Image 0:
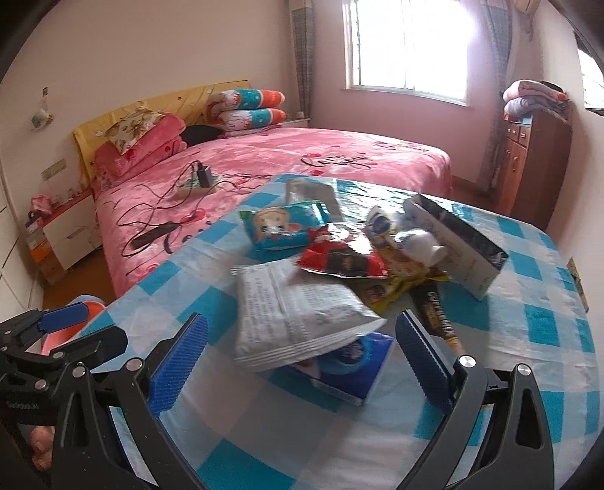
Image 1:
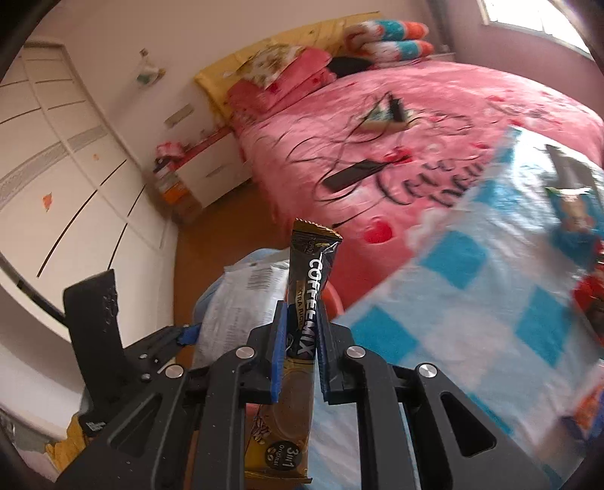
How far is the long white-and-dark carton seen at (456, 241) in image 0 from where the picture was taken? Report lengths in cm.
19.0
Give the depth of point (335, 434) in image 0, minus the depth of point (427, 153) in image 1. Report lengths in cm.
-33.2
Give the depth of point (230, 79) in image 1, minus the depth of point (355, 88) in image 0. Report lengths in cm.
-82.6
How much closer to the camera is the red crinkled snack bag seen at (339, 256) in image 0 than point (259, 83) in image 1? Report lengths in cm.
93.9
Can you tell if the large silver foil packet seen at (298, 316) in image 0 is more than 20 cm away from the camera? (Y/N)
N
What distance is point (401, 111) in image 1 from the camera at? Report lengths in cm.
52.3
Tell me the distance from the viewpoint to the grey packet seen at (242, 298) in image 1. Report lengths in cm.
20.1
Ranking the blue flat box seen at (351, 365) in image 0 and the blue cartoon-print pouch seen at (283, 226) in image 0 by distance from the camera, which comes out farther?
blue cartoon-print pouch
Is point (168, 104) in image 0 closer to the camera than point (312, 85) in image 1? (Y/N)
N
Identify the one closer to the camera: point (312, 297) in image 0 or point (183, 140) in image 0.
point (312, 297) in image 0
